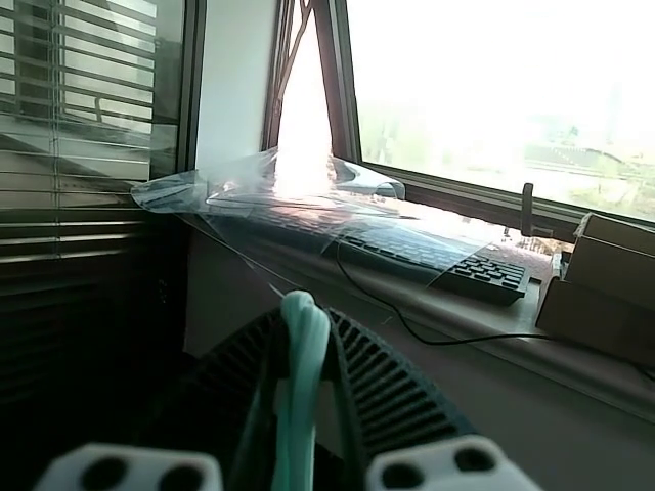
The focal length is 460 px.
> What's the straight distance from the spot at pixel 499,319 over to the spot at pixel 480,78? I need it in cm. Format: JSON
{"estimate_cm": 49.6}
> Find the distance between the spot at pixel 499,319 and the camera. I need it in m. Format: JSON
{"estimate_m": 0.463}
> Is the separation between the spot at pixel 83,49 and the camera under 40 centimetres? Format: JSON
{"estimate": false}
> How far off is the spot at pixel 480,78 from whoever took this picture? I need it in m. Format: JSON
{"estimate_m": 0.795}
